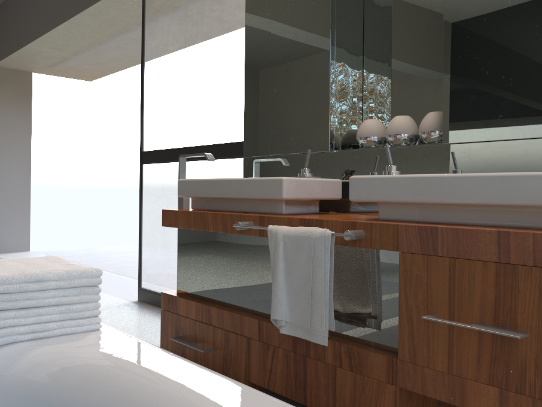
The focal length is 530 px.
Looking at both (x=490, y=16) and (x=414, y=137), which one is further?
(x=414, y=137)

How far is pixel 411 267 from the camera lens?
1555 millimetres

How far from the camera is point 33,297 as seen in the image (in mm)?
1020

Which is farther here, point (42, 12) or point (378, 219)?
point (42, 12)

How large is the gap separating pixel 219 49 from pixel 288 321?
4311 mm

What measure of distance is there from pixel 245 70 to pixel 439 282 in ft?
5.69

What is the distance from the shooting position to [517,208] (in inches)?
56.7

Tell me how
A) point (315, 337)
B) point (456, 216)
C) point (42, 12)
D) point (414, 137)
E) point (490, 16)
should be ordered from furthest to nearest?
point (42, 12)
point (414, 137)
point (490, 16)
point (315, 337)
point (456, 216)

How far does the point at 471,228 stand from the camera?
142cm

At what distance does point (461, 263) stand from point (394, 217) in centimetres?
33

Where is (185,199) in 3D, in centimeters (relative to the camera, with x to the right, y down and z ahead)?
(-45, -2, 277)

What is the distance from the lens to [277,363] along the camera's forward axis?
1.97m

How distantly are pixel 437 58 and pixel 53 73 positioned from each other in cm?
585

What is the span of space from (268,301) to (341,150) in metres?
0.75

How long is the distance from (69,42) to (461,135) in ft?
15.2

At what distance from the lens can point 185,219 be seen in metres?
2.42

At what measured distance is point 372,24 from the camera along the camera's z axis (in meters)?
2.48

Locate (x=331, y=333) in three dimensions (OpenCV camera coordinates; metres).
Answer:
(0.21, 0.45, 1.84)

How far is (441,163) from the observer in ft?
6.54

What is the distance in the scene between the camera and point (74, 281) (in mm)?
1067

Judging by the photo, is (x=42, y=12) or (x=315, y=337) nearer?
(x=315, y=337)

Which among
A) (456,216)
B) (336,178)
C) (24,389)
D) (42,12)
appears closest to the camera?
(24,389)

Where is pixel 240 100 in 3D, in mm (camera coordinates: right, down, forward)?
(-313, -1048, 5350)
